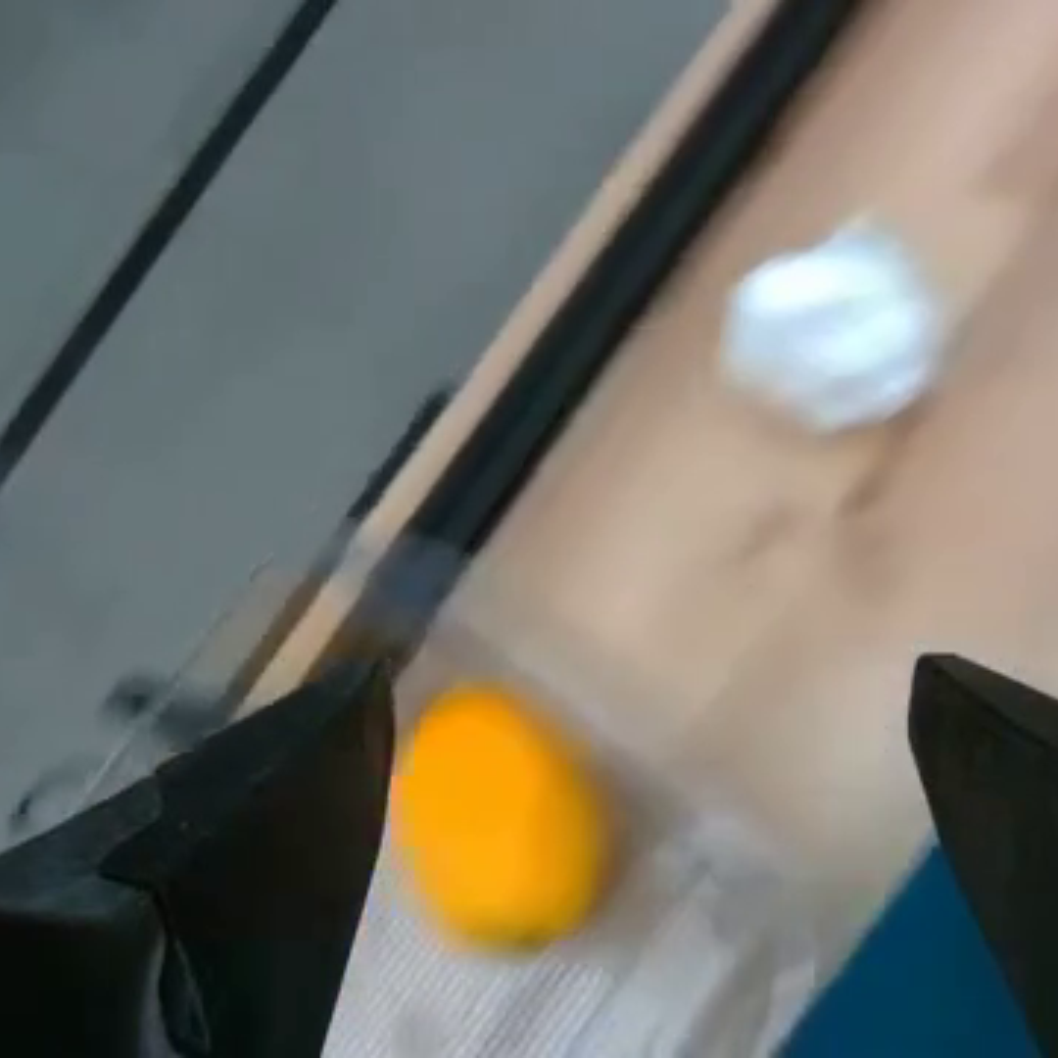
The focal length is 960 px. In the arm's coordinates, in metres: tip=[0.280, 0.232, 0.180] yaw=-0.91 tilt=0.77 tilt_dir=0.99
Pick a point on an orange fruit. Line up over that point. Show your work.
Orange fruit: pixel (492, 818)
Spot straight below the gripper: (798, 829)
Gap right in the picture: about -0.073 m
Gap up in the picture: about 0.001 m
Picture right, in the arm's axes = (cos(yaw), sin(yaw)) = (cos(-0.91), sin(-0.91)) = (0.614, -0.790)
Picture up, in the arm's axes = (-sin(yaw), cos(yaw)) = (0.790, 0.614)
Move = gap right * picture right + gap up * picture up = -0.073 * (0.614, -0.790) + 0.001 * (0.790, 0.614) = (-0.044, 0.058) m
Target = tip + move = (0.280, 0.232) + (-0.044, 0.058) = (0.236, 0.290) m
Length of the move = sqrt((-0.044)^2 + 0.058^2) = 0.073 m
Already lined up (within 0.02 m)? 0.073 >= 0.02, so no
